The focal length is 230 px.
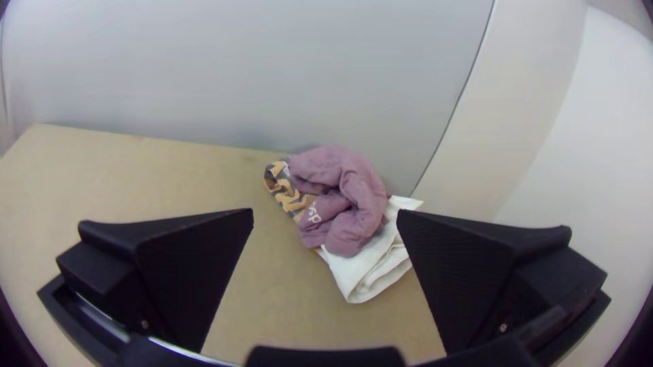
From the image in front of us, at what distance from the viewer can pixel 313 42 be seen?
1.579ft

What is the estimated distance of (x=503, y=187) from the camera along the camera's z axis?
106.9 centimetres

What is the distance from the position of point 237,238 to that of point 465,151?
893mm

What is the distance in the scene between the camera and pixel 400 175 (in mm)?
787

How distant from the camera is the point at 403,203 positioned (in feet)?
1.25

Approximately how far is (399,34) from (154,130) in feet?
2.21

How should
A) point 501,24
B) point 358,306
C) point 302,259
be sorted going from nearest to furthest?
point 358,306 < point 302,259 < point 501,24

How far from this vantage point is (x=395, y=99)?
61.3 centimetres

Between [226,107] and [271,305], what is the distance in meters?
0.44

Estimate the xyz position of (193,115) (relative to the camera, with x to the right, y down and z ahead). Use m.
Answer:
(-0.327, -0.100, 0.500)

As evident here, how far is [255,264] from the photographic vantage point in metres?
0.30

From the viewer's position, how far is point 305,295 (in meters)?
0.28

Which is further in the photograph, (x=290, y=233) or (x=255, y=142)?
(x=255, y=142)

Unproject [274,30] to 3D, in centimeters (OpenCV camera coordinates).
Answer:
(-11.4, -27.1, 44.7)

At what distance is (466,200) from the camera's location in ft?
3.26

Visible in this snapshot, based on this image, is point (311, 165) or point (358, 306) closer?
point (358, 306)

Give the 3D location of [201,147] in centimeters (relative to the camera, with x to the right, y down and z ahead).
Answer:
(-29.1, -2.0, 48.4)

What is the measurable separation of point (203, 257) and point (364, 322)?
0.961 feet

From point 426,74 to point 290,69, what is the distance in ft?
1.22

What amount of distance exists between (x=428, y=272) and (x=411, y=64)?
0.60 m

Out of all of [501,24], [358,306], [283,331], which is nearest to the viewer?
[283,331]

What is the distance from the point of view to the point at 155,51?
15.30 inches
